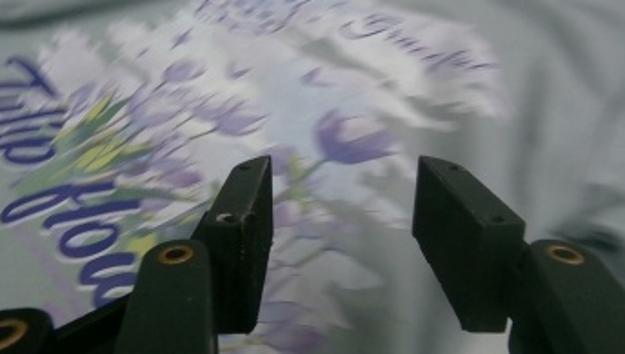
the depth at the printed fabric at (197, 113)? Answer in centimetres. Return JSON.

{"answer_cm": 18.4}

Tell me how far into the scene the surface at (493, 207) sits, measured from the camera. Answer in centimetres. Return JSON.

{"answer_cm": 7.7}

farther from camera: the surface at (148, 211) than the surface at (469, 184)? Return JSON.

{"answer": true}

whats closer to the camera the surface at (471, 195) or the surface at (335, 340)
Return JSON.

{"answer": "surface at (471, 195)"}

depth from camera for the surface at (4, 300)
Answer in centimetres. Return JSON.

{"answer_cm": 12.8}

